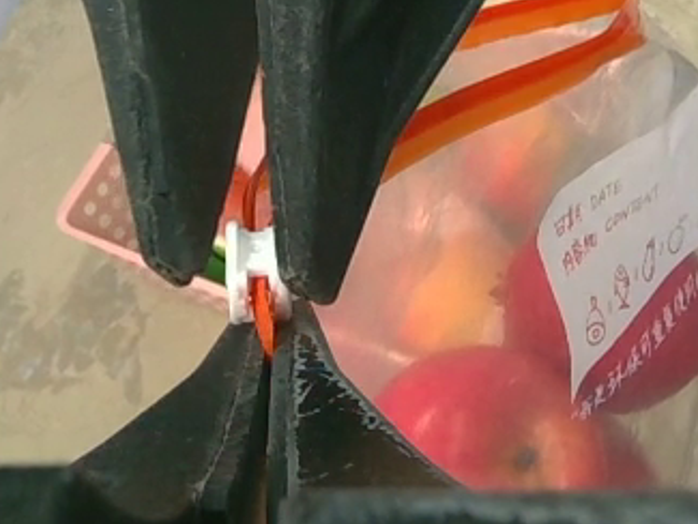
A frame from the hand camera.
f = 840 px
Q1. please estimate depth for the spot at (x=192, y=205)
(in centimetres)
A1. 13.0 centimetres

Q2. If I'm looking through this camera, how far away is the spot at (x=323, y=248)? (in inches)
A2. 4.6 inches

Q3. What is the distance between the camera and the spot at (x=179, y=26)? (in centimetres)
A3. 12.3 centimetres

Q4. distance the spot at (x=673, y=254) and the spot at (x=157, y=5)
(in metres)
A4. 0.181 metres

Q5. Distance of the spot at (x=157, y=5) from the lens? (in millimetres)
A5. 118 millimetres

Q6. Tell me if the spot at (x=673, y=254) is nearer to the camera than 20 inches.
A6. yes

